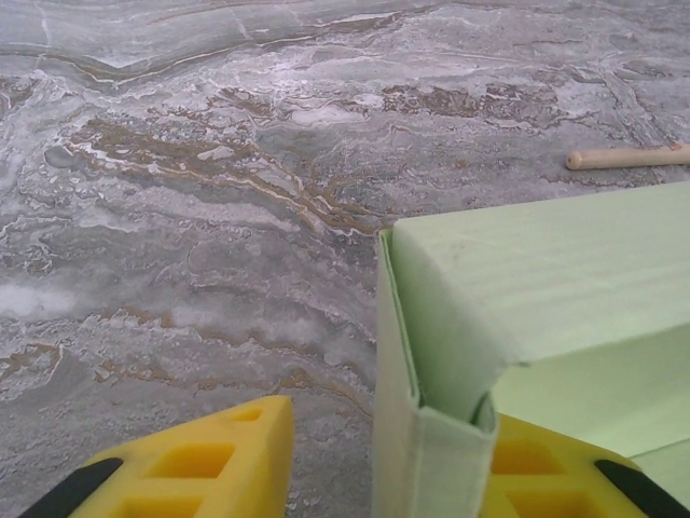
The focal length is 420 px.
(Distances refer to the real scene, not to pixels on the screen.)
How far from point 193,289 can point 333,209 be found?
0.069m

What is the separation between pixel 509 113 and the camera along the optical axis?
0.833 feet

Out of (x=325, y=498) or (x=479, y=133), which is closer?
(x=325, y=498)

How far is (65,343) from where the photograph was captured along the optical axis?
0.140m

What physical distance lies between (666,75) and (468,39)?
0.509ft

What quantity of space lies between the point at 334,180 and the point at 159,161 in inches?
3.18

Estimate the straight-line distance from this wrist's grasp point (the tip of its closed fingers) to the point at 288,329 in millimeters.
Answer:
68

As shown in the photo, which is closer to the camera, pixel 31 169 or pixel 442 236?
pixel 442 236

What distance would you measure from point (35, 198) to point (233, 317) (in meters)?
0.099

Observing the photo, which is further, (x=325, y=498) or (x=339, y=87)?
(x=339, y=87)

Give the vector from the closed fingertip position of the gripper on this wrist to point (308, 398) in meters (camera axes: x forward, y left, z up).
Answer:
(0.050, 0.015, -0.012)

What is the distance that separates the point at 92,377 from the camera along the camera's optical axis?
0.136m

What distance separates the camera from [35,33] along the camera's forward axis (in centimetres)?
23.0

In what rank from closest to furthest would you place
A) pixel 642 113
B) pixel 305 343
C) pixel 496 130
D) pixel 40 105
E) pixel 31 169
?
pixel 305 343 < pixel 31 169 < pixel 40 105 < pixel 496 130 < pixel 642 113

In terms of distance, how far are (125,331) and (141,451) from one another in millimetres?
92

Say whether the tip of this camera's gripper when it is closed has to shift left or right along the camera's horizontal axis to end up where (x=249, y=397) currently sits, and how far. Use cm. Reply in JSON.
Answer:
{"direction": "left", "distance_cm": 3.5}

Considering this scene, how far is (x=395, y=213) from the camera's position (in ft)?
0.640

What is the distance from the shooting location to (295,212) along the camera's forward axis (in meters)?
0.187

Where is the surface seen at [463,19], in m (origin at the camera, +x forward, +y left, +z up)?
(0.315, -0.085, 0.180)

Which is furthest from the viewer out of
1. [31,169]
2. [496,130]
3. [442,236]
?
[496,130]

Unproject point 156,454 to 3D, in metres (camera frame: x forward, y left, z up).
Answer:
(0.065, 0.030, -0.030)

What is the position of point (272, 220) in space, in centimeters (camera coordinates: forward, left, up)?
(18.2, 3.4, 1.7)

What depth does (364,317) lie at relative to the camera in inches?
6.41

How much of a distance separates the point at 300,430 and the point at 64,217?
126 millimetres

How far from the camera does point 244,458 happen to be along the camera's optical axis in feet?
0.210

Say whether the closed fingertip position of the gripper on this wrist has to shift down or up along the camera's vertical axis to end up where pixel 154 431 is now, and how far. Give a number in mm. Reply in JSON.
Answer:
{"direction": "down", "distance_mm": 18}

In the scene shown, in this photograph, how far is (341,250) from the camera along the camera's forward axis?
0.179 metres
